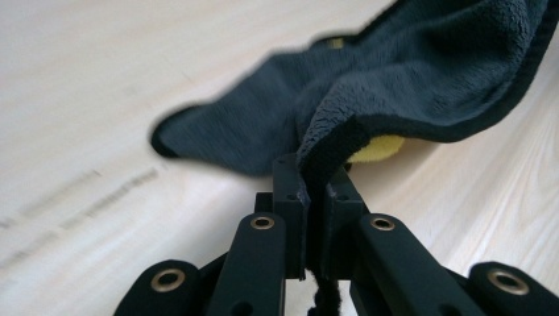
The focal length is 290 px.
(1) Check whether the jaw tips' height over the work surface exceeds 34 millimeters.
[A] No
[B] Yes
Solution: B
